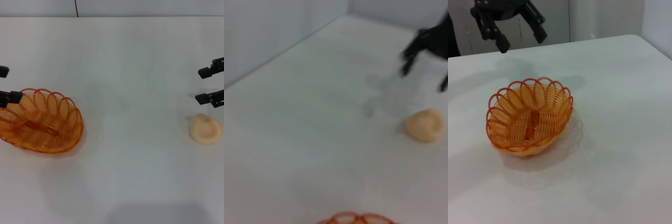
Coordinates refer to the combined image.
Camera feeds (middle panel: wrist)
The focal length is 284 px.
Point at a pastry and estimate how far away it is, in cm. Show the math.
Pixel: (424, 125)
Edge pixels: (419, 111), (429, 143)
Size in pixels = sqrt((429 - 419)^2 + (143 - 111)^2) = 34 px
True size ≈ 5.6 cm
Distance = focal length * true size / size in pixels = 284 * 5.6 / 34 = 46.8 cm
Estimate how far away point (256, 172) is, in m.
0.404
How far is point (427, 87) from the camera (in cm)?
63.2
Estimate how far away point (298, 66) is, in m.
0.652
